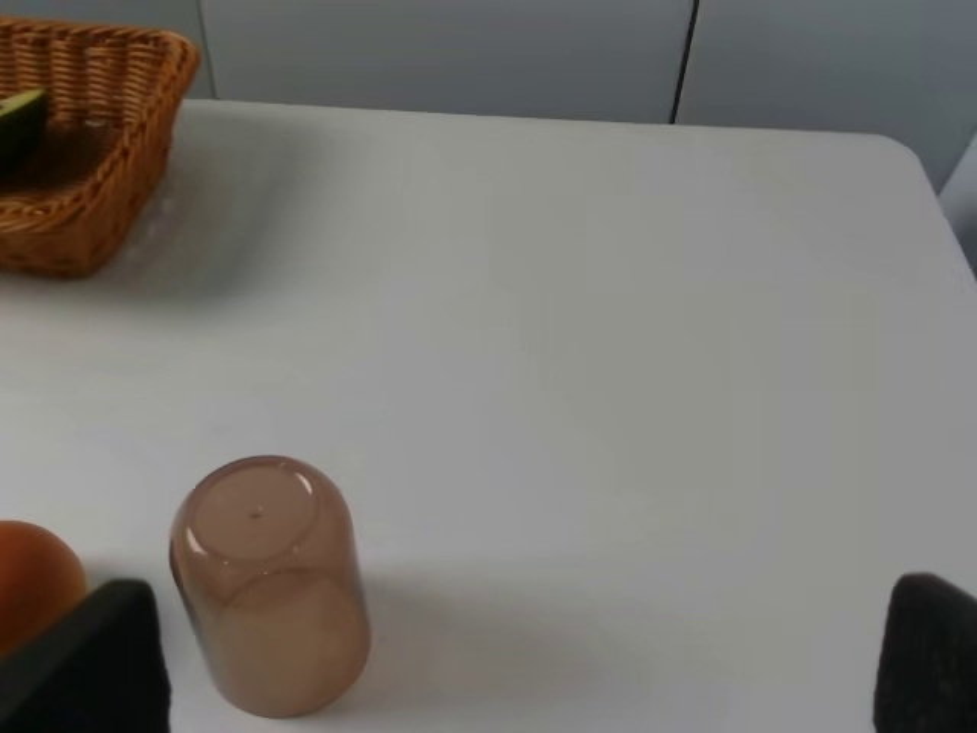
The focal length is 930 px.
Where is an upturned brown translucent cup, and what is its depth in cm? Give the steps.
Position in the image: (272, 584)
Edges: (184, 603), (360, 571)
Size in pixels = √((360 - 184)² + (603 - 571)²) = 179 px
True size ≈ 6.1 cm
Distance from the camera = focal length × true size / size in pixels = 930 × 6.1 / 179 = 31.7 cm
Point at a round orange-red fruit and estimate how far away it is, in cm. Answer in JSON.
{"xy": [28, 573], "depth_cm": 36.1}
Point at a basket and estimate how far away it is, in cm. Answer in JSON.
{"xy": [92, 138], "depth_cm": 61.6}
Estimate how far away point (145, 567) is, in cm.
41.7
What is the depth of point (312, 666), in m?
0.344
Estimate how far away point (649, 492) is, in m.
0.452
